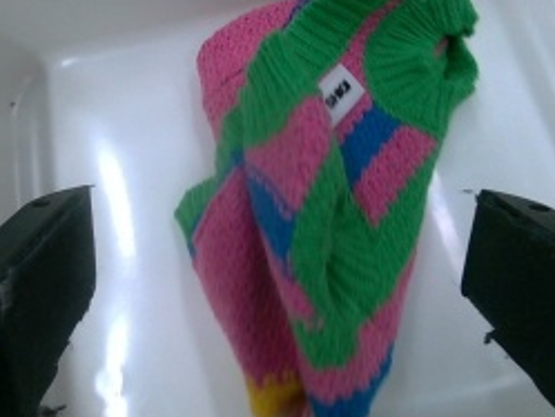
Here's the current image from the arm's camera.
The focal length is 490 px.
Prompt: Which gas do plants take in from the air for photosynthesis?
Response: Carbon dioxide

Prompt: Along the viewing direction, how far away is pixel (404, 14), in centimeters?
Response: 19 cm

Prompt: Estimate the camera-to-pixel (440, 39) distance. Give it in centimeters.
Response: 20 cm

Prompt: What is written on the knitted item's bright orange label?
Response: The label is white, not orange.

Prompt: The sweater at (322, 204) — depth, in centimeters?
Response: 14 cm

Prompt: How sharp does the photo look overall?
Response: The photo looks somewhat soft and grainy rather than crisp.

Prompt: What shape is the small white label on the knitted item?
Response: The label is roughly rectangular.

